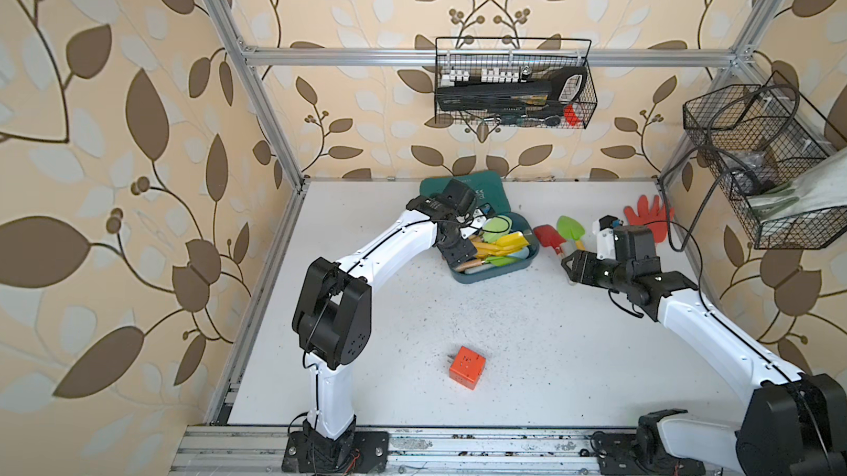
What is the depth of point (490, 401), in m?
0.820
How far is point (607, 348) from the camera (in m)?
0.893
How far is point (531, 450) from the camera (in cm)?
76.4
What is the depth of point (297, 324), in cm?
53.1
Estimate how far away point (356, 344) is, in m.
0.525
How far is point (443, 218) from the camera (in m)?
0.658
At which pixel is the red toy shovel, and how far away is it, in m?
(546, 235), 1.088 m
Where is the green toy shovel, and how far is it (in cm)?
(571, 229), 108.0 cm
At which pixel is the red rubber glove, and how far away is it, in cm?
(645, 215), 114.1 cm
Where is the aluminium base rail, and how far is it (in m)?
(465, 450), 0.765 m
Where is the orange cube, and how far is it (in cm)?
(467, 367), 80.8 cm
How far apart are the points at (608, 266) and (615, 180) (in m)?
0.611
